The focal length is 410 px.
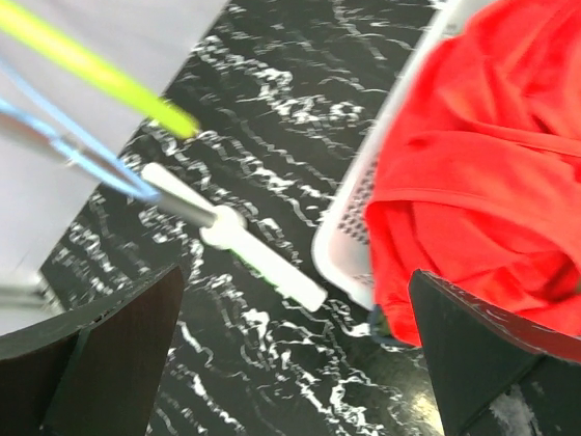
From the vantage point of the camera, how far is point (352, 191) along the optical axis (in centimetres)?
41.2

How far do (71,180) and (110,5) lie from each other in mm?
290

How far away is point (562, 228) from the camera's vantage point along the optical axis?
0.783 feet

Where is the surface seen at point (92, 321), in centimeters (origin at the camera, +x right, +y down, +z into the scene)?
(-4.3, 2.3, 8.9)

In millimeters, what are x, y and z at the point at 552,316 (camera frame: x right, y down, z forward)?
(186, 69, 278)

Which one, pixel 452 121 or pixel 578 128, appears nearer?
pixel 578 128

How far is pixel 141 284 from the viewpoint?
11.8 centimetres

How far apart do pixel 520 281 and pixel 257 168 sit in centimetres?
39.4

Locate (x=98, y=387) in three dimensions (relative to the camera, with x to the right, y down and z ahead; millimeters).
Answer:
(-42, 37, 87)

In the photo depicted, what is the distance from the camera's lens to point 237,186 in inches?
23.72

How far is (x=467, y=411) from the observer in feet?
0.29

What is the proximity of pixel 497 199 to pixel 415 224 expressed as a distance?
3.08 inches

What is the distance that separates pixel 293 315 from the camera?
20.23 inches

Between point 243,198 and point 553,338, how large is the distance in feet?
1.74

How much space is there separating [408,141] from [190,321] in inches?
15.85

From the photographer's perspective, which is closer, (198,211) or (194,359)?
(198,211)

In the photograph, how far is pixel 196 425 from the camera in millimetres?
533

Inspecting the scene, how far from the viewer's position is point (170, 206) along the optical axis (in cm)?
47.4

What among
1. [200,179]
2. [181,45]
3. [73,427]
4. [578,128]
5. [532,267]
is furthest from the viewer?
[181,45]

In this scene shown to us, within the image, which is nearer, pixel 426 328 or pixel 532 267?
pixel 426 328

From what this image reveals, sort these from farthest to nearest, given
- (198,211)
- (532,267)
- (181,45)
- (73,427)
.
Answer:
(181,45), (198,211), (532,267), (73,427)

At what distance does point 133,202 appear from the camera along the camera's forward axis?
688mm

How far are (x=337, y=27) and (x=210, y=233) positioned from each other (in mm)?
353
